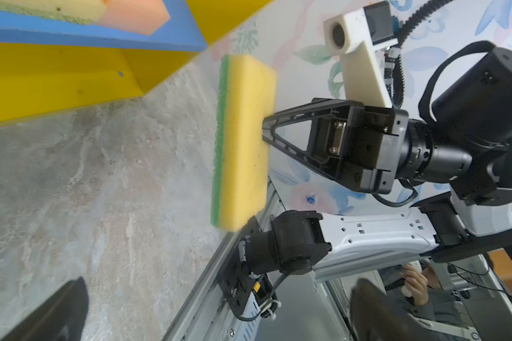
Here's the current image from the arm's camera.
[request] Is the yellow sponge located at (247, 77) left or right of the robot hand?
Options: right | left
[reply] right
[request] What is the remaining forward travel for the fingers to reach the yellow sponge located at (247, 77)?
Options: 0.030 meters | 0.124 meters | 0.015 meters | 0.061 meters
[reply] 0.124 meters
